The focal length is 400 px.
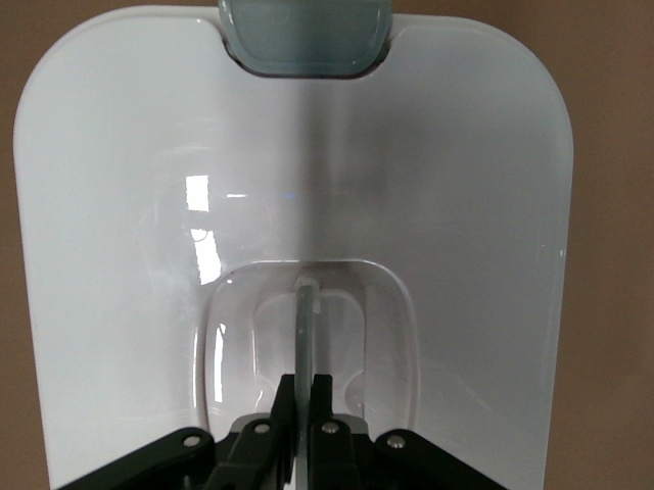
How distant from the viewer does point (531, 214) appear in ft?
0.71

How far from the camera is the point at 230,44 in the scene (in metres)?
0.18

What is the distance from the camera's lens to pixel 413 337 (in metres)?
0.22

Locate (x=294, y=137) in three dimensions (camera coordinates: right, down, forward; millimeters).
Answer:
(-18, -56, 198)

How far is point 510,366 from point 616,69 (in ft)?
0.77

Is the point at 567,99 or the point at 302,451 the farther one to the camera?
the point at 567,99

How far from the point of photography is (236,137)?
197 mm

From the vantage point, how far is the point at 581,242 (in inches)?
12.98

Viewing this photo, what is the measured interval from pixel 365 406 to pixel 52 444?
166mm

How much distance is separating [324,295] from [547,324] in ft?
0.43

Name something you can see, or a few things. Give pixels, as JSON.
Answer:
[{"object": "clear central handle", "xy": [306, 327]}]

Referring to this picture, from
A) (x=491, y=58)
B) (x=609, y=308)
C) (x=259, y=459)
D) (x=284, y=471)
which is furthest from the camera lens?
(x=609, y=308)

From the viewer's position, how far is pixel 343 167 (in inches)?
7.99

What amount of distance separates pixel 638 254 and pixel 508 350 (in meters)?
0.20

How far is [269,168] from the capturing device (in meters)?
0.20

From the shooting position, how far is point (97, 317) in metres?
0.21

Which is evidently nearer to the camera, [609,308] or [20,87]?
[20,87]

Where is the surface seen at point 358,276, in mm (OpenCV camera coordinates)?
(15, 14, 215)
